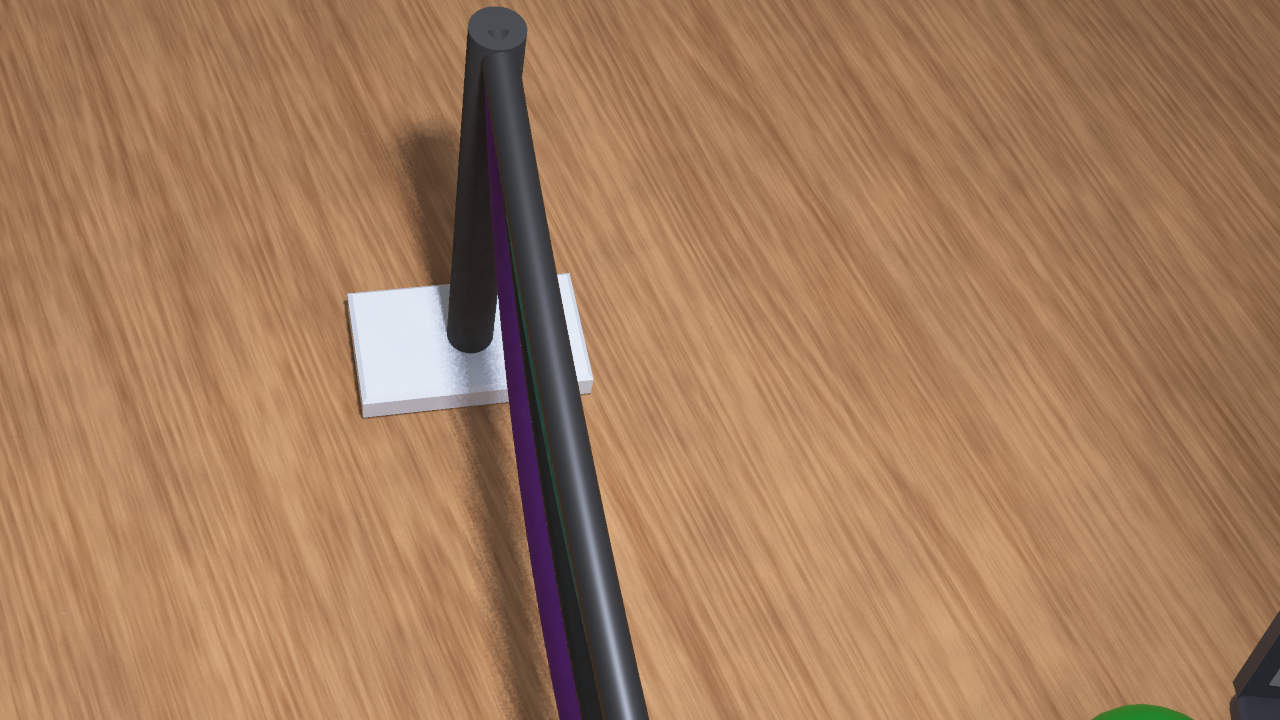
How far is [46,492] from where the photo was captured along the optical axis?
0.661 m

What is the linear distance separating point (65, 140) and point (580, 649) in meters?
0.392

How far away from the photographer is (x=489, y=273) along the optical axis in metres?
0.659

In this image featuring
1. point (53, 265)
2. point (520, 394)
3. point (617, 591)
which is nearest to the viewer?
point (617, 591)

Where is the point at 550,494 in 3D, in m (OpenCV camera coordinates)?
(-0.029, 0.044, 0.538)

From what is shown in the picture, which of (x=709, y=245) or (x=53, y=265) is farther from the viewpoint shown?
(x=709, y=245)

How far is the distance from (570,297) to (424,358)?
0.237ft

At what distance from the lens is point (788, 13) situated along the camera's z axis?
0.864m

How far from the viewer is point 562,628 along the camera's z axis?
560mm

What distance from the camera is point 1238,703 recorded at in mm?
671

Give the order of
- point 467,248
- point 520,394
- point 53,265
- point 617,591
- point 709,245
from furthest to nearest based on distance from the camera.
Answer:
point 709,245 → point 53,265 → point 467,248 → point 520,394 → point 617,591

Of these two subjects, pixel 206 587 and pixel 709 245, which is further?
pixel 709 245

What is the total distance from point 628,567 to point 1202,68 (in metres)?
0.443

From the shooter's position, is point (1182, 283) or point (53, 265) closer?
point (53, 265)

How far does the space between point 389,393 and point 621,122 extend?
201mm

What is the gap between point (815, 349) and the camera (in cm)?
75.0

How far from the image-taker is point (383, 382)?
69.3cm

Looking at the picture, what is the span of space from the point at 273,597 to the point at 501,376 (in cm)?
13.3

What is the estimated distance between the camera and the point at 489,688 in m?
0.642

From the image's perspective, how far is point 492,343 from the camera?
71.0 cm

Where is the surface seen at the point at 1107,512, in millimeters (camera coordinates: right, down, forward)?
(206, 67, 725)

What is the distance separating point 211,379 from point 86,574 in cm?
10.0

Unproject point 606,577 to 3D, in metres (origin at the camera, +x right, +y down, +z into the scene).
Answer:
(-0.010, 0.063, 0.475)
